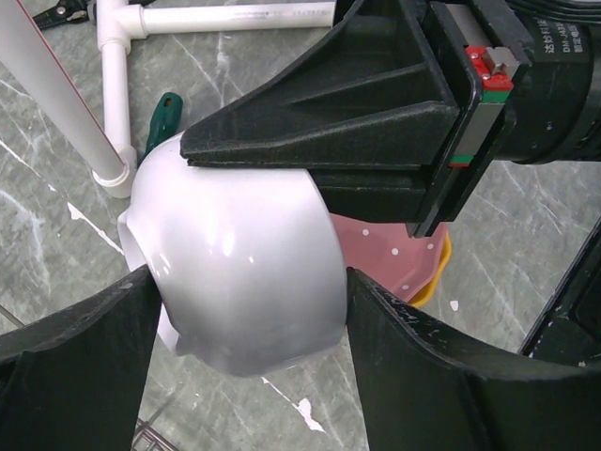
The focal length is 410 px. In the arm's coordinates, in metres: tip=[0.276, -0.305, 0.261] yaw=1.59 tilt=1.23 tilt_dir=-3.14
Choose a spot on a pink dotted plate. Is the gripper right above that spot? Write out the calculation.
Pink dotted plate: pixel (397, 258)
Going straight down, the gripper lands at: (254, 275)
Gap right in the picture ≈ 0.137 m
Gap up in the picture ≈ 0.069 m
Picture right, in the arm's axes = (cos(yaw), sin(yaw)) = (cos(1.59), sin(1.59)) = (-0.019, 1.000)
Picture up, in the arm's axes = (-sin(yaw), cos(yaw)) = (-1.000, -0.019)
Move = gap right × picture right + gap up × picture up = 0.137 × (-0.019, 1.000) + 0.069 × (-1.000, -0.019) = (-0.072, 0.136) m
New position = tip + move = (0.276, -0.305) + (-0.072, 0.136) = (0.204, -0.169) m
Length of the move = √((-0.072)² + 0.136²) = 0.154 m
Lined up (within 0.02 m)? 0.154 ≥ 0.02, so no
